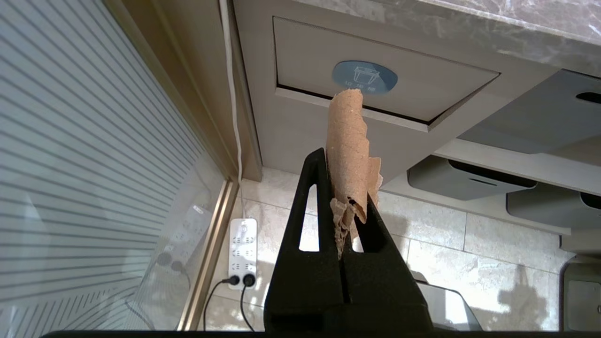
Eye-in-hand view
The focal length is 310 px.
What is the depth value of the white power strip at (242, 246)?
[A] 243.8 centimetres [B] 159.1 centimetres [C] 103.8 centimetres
C
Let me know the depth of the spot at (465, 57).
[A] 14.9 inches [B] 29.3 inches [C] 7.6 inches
A
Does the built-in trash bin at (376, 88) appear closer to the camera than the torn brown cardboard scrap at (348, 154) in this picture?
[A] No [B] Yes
A
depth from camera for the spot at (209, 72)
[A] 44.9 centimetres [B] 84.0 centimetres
A
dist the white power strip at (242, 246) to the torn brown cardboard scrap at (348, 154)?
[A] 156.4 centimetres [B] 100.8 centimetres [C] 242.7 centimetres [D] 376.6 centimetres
B
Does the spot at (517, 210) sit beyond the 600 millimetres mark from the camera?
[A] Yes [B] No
A
